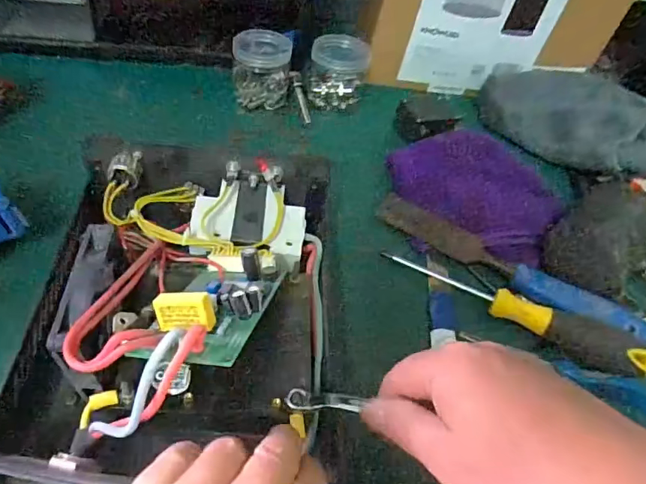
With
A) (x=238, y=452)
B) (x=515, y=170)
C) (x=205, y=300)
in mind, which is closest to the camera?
(x=238, y=452)

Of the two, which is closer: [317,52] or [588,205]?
[588,205]

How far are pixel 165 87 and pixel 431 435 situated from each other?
0.471m

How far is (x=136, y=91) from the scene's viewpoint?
1.682ft

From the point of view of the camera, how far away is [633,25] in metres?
0.596

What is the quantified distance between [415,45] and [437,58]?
0.101 ft

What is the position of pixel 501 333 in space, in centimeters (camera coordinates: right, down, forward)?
(13.6, 7.0, 37.7)

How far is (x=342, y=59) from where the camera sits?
0.523m

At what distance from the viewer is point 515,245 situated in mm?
424

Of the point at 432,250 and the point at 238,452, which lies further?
the point at 432,250

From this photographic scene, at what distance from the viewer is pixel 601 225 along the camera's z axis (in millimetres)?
408

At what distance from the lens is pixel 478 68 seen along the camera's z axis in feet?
1.906

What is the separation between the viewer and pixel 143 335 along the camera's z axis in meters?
0.206

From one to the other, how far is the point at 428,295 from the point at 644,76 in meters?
0.424

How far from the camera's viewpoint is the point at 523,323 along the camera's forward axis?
14.87 inches

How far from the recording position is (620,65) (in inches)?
23.97

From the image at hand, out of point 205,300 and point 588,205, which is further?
point 588,205

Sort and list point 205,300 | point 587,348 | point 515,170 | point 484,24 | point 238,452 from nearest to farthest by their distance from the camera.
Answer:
point 238,452 → point 205,300 → point 587,348 → point 515,170 → point 484,24

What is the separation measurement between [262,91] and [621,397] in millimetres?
424

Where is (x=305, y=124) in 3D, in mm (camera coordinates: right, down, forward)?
(-20, -130, 523)

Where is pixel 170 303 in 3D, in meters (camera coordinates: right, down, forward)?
(-0.072, 0.029, 0.217)

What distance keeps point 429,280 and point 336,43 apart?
28.8 centimetres

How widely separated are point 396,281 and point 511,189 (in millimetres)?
160
